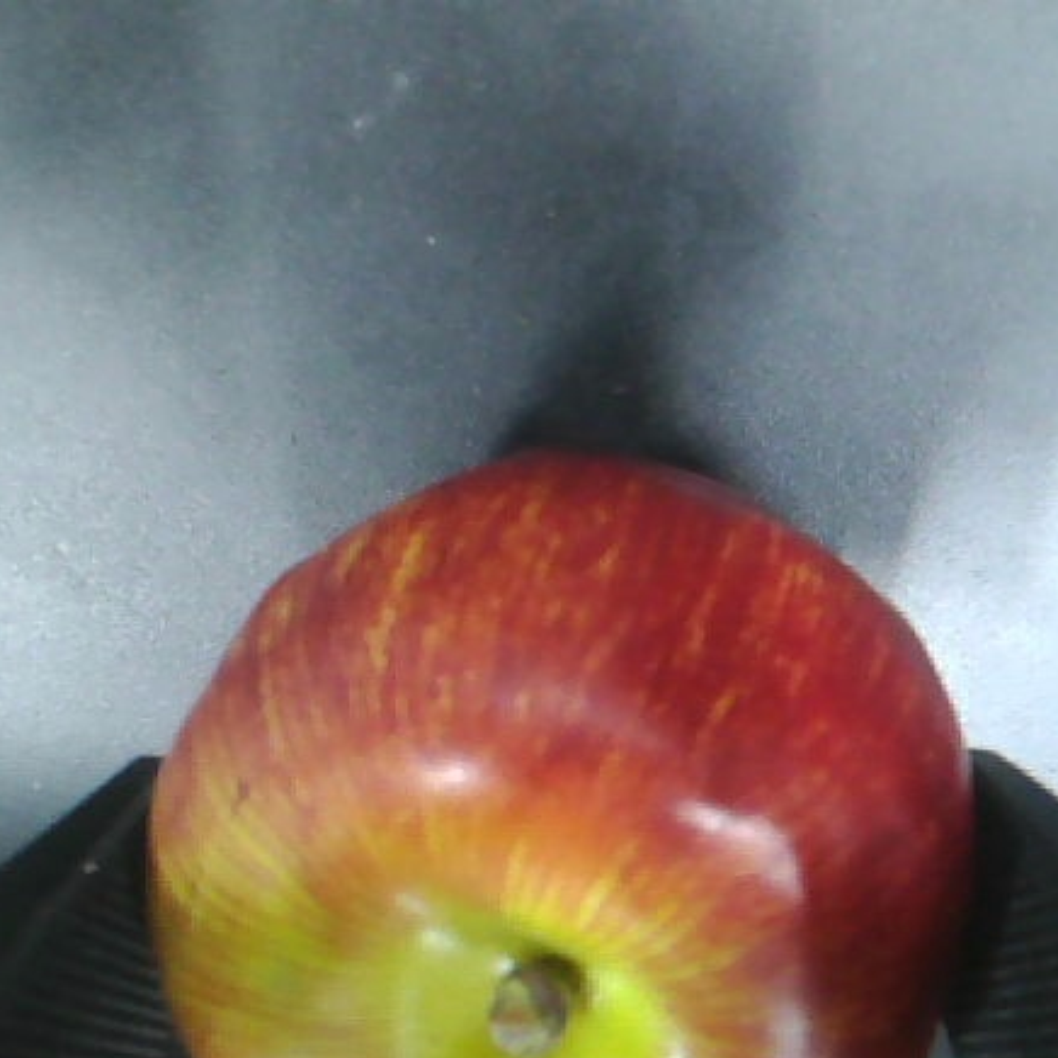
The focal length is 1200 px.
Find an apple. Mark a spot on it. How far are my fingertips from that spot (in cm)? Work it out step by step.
Where the fingertips would meet: pixel (565, 843), depth ≈ 12.0 cm
Apple: pixel (564, 799), depth ≈ 8.0 cm
Forward = object depth − fingertip depth = 8.0 − 12.0 = -4.0 cm
Right of the fingertips ≈ 0.0 cm
Down from the fingertips ≈ -1.3 cm
Straight-line distance = √(forward² + right² + down²) = √((-4.0)² + 0.0² + (-1.3)²) = 4.2 cm
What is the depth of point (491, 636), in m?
0.084
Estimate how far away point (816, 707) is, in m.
0.084
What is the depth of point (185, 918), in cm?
8.5
